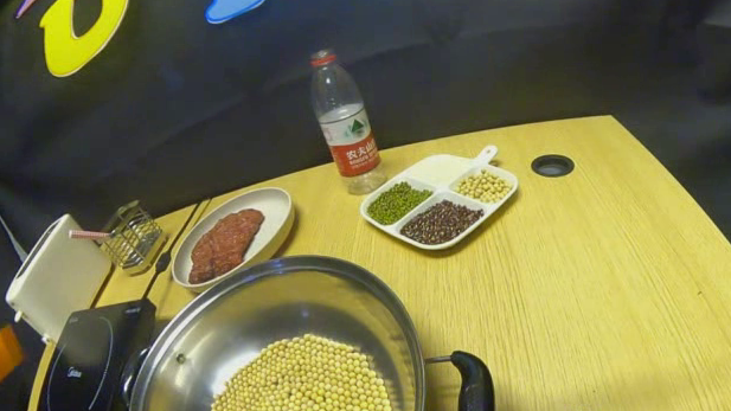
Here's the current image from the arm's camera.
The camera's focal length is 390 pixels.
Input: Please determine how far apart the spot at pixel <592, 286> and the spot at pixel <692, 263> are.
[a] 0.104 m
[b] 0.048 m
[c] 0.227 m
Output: a
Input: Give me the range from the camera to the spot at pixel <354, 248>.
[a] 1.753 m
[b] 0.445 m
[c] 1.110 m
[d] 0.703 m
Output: b
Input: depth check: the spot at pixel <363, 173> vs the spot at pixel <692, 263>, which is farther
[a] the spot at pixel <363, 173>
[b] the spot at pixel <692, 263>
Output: a
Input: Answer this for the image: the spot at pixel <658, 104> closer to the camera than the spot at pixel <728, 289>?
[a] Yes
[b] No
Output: b
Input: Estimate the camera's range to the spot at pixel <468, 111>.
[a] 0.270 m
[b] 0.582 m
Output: b
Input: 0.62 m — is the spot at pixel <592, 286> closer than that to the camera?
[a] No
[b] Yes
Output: b
